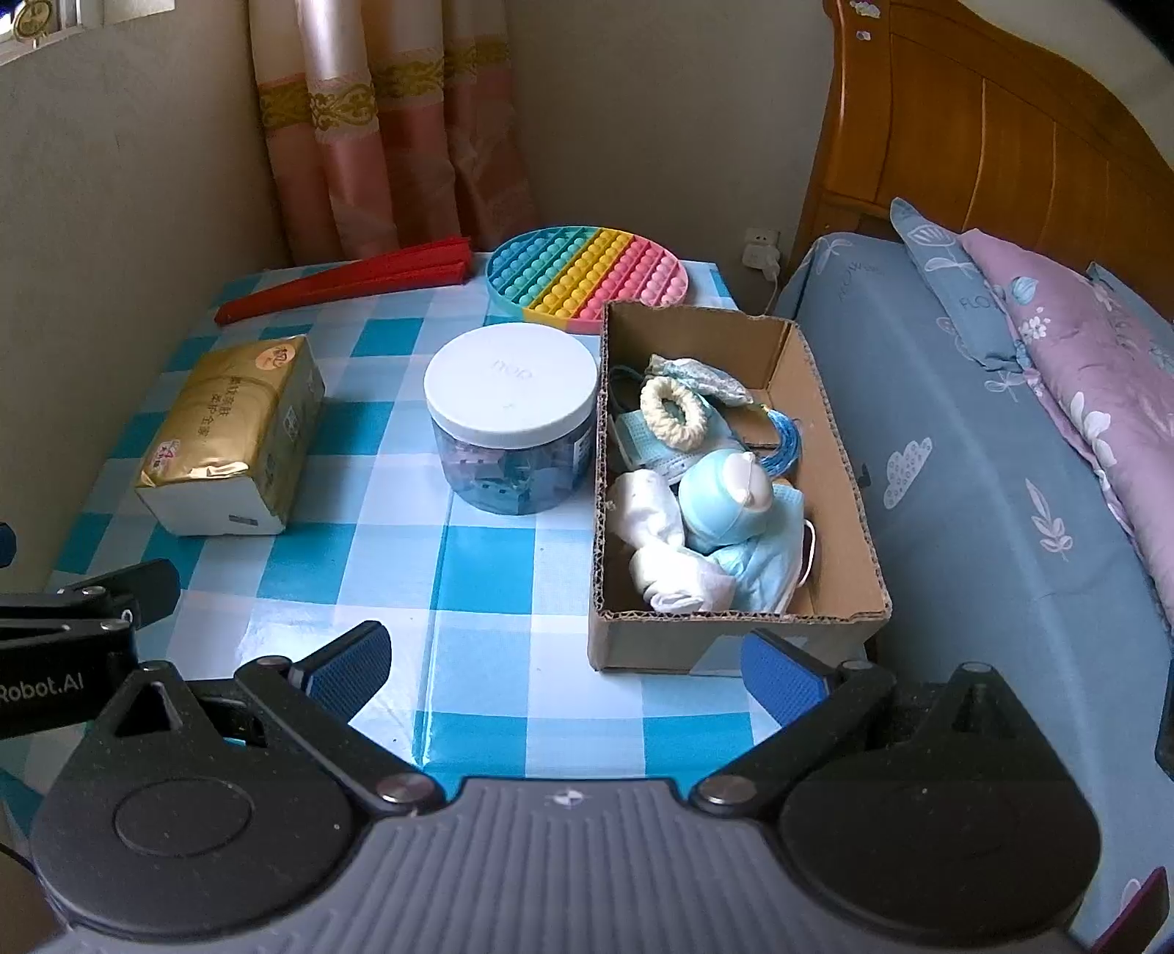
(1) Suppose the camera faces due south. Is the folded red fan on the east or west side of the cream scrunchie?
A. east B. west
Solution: A
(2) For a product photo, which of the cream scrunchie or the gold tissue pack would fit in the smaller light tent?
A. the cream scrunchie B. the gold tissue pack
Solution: A
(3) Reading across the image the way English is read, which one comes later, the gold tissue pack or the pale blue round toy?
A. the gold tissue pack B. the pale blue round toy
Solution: B
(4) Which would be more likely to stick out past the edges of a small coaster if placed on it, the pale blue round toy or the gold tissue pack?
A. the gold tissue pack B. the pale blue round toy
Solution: A
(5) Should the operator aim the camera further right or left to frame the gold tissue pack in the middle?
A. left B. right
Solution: A
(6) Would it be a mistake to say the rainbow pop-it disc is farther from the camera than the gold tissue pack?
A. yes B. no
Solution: B
